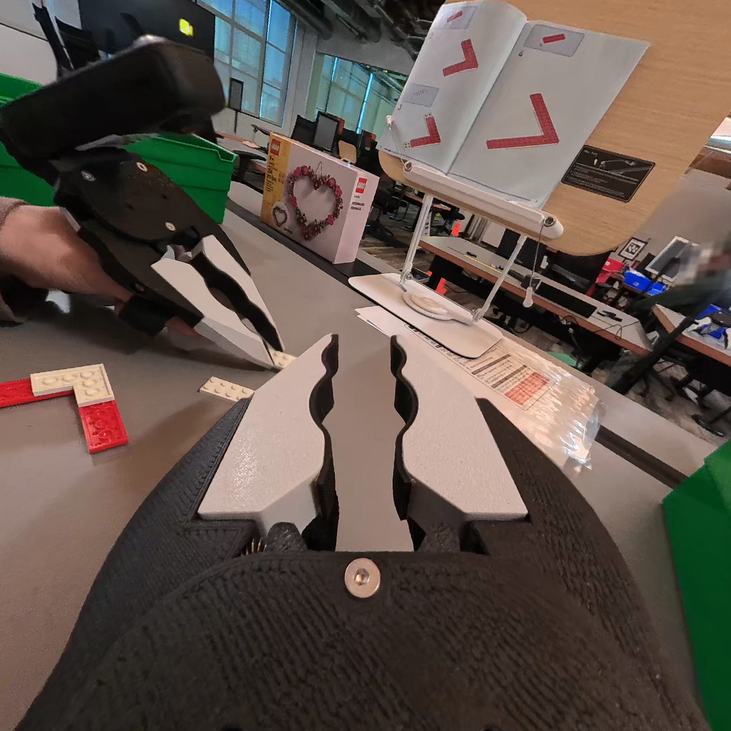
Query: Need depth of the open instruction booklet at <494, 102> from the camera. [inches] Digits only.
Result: 14.2
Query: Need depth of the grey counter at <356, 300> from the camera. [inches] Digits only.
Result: 16.7
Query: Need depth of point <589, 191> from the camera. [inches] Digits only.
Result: 12.9
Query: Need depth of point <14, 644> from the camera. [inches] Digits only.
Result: 4.1
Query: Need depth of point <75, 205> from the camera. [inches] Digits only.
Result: 6.6
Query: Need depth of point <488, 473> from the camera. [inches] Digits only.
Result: 2.8
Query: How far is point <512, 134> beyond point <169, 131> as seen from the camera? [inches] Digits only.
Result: 7.5
